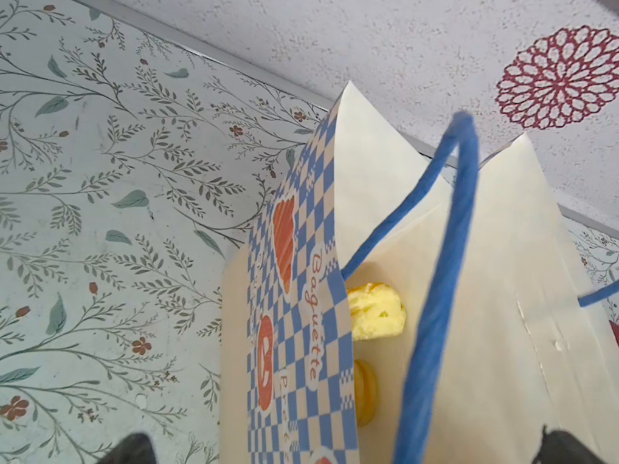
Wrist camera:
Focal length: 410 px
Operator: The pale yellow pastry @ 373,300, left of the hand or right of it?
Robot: right
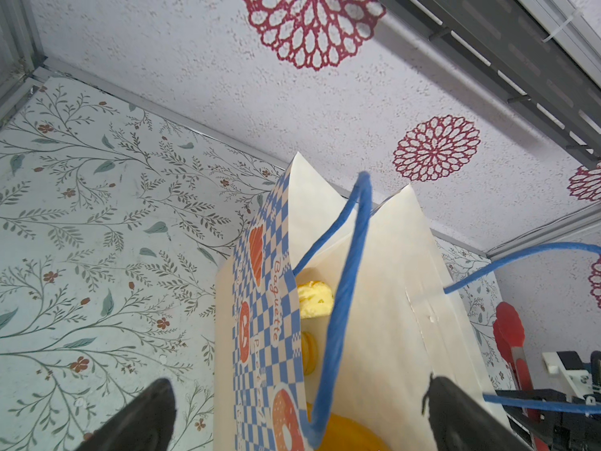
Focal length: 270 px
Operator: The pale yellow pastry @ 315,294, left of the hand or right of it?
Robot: right
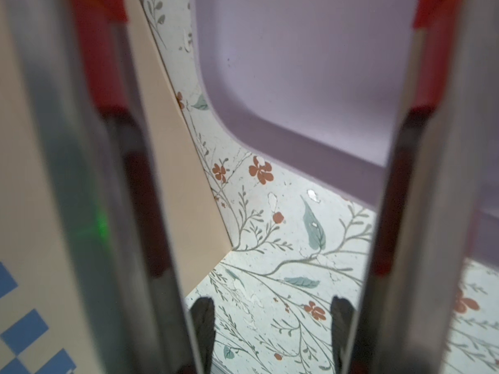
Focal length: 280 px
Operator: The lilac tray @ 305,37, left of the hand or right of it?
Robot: right
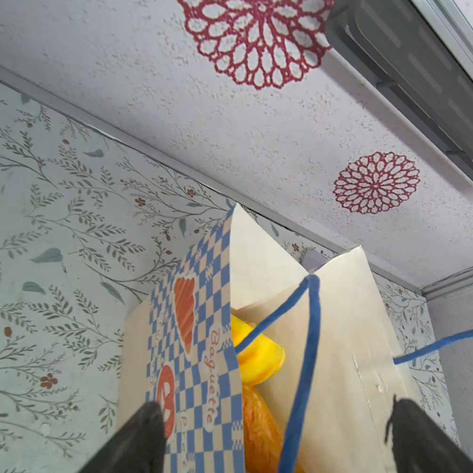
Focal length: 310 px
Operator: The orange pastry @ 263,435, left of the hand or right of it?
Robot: left
